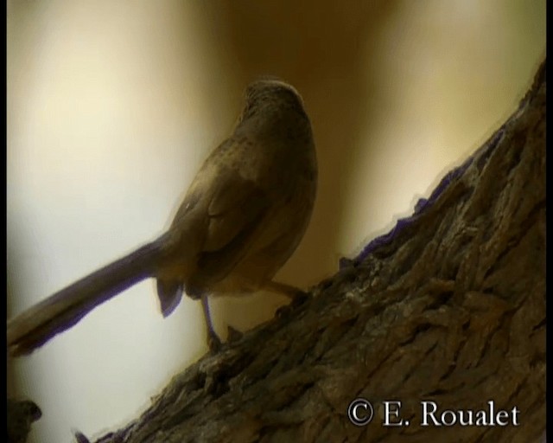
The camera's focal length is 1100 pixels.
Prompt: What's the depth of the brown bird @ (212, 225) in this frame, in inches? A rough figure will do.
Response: The brown bird @ (212, 225) sits about 25 inches away.

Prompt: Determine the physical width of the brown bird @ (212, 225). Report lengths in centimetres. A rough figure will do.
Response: 8 centimetres, roughly.

